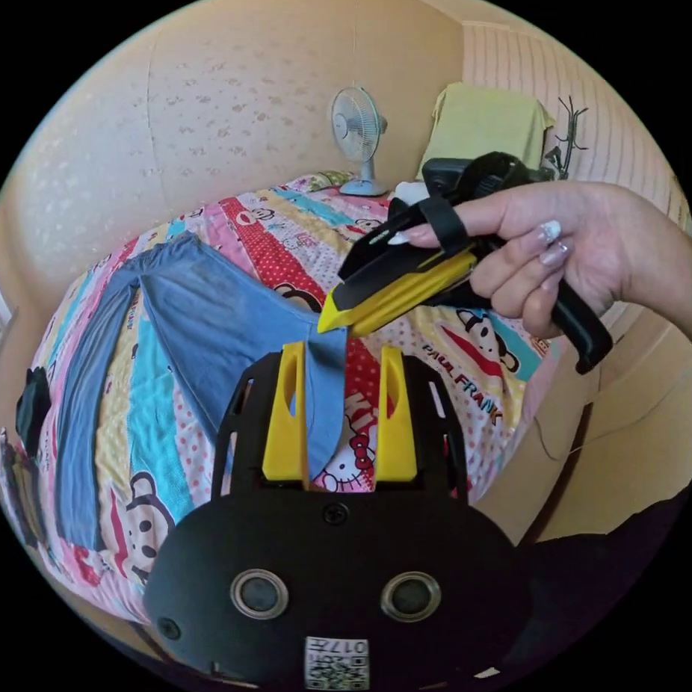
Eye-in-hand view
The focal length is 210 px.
Operator: Give the depth of the spot at pixel x=194, y=337 relative to the camera.
Robot: 357 millimeters
Operator: Give the depth of the spot at pixel x=158, y=372 relative to the camera.
Robot: 303 millimeters
Operator: Give the depth of the spot at pixel x=184, y=296 relative to the camera.
Robot: 429 millimeters
Operator: Give the depth of the blue jeans seen at x=208, y=314 relative to the camera.
Robot: 398 millimeters
Operator: Give the depth of the spot at pixel x=184, y=381 relative to the camera.
Robot: 293 millimeters
Operator: Give the depth of the spot at pixel x=184, y=359 relative to the camera.
Robot: 322 millimeters
